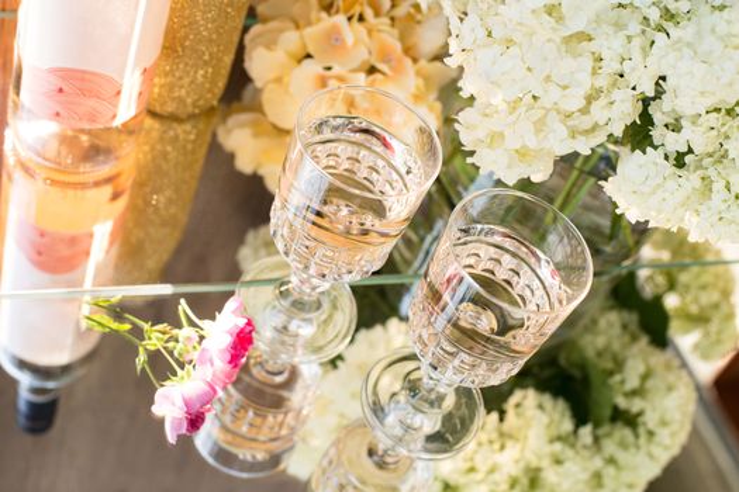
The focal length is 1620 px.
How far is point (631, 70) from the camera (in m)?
0.805
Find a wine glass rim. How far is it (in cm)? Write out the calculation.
Position in the image: (393, 100)
Edge pixels: (297, 113), (441, 167)
Size in pixels = sqrt((441 - 297)^2 + (167 - 113)^2) = 154 px
Physical size ≈ 8.0 cm
Distance from the camera = focal length * physical size / size in pixels = 1620 * 8.0 / 154 = 84.2 cm
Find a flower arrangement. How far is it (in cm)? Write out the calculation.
Position in the image: (185, 356)
Edge pixels: (90, 304), (232, 381)
Size in pixels = sqrt((232 - 90)^2 + (381 - 304)^2) = 162 px
Physical size ≈ 8.3 cm
Distance from the camera = focal length * physical size / size in pixels = 1620 * 8.3 / 162 = 83.0 cm
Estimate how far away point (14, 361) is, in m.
0.942
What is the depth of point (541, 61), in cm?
80.9
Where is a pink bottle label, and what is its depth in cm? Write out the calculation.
Position in the image: (79, 96)
Edge pixels: (23, 93), (147, 97)
Size in pixels = sqrt((147 - 23)^2 + (97 - 93)^2) = 124 px
Physical size ≈ 7.1 cm
Distance from the camera = focal length * physical size / size in pixels = 1620 * 7.1 / 124 = 92.8 cm
